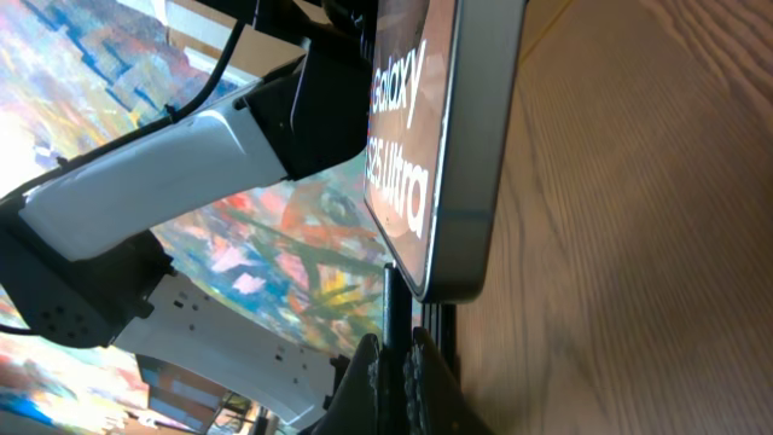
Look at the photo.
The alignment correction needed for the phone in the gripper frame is 7mm to the right and 54mm up.
